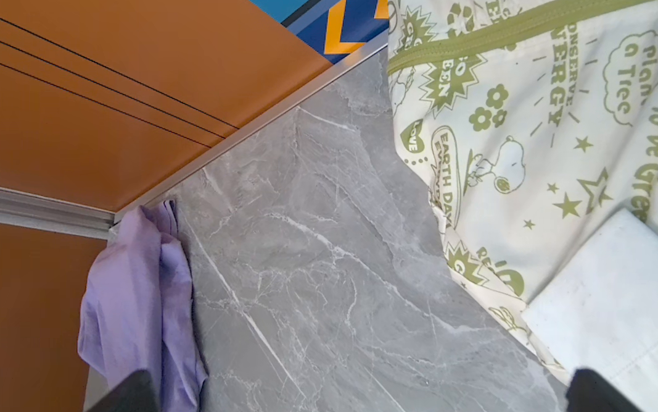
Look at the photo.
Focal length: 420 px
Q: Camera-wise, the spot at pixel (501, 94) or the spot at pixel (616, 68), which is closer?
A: the spot at pixel (616, 68)
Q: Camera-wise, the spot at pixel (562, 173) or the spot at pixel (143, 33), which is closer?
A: the spot at pixel (562, 173)
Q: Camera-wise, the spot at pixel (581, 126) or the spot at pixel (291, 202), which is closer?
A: the spot at pixel (581, 126)
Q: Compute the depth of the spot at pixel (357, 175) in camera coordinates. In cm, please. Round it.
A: ~45 centimetres
